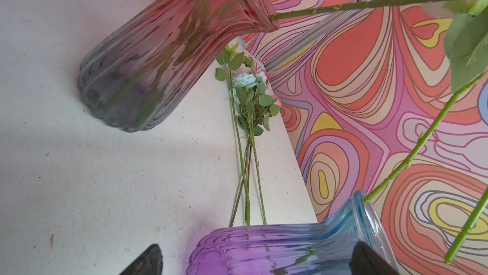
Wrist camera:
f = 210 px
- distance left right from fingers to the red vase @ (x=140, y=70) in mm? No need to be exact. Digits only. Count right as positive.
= -112
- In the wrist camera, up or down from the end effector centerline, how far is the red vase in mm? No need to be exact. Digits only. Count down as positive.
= -51
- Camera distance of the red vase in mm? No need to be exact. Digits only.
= 207
